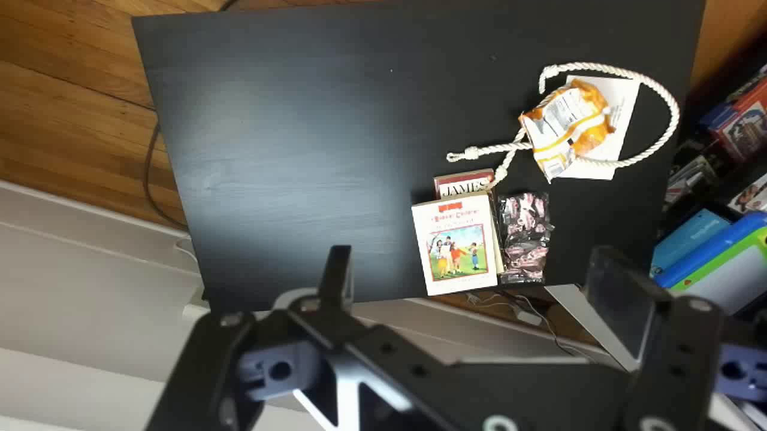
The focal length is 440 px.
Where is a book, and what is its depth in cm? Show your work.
Pixel: (451, 219)
Opposite edges: (418, 249), (492, 237)
Apparent size = sqrt((492 - 418)**2 + (249 - 237)**2) = 75 px
Actual size ~ 13.6 cm
Depth = focal length * actual size / apparent size = 440 * 13.6 / 75 = 79.8 cm
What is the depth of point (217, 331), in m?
0.102
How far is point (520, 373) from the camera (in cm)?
9.3
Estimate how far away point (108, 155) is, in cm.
125.6
